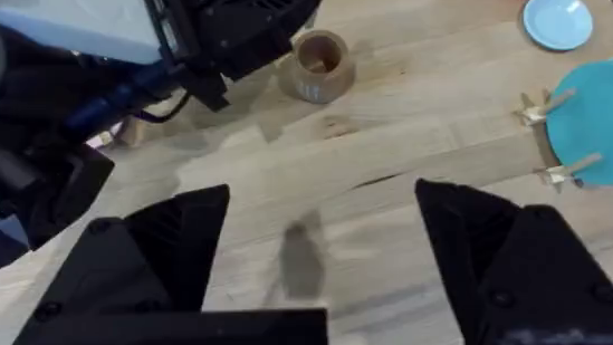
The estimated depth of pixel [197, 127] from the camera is 0.45 m.
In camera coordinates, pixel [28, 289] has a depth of 0.42 m.
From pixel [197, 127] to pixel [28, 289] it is 0.23 m.
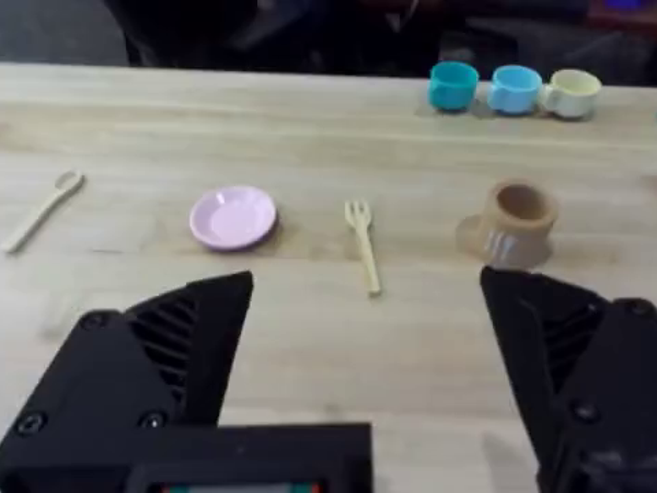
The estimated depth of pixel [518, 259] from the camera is 0.42 m.
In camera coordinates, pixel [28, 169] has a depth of 0.54 m.
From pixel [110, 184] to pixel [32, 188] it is 0.08 m.
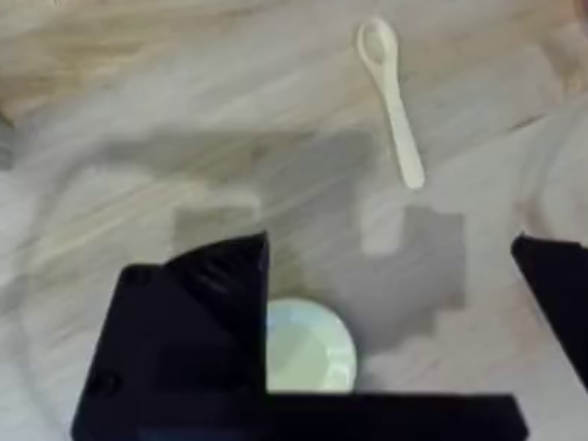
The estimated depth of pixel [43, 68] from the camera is 0.33 m.
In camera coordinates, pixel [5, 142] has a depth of 0.31 m.
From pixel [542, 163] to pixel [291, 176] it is 0.17 m.
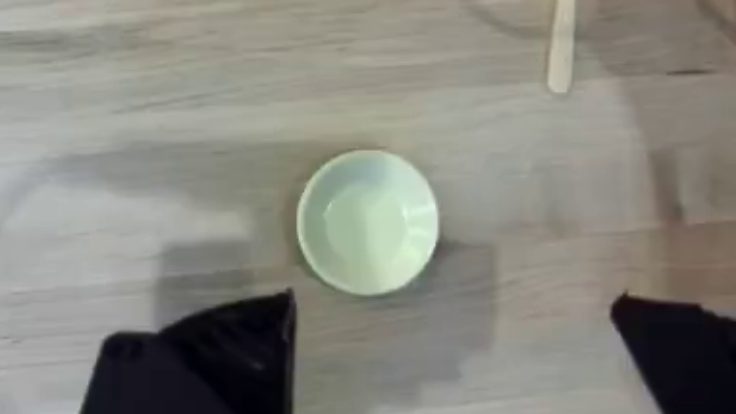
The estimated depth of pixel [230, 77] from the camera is 0.39 m.
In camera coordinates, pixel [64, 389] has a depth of 0.36 m.
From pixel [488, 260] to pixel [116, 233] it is 0.21 m.
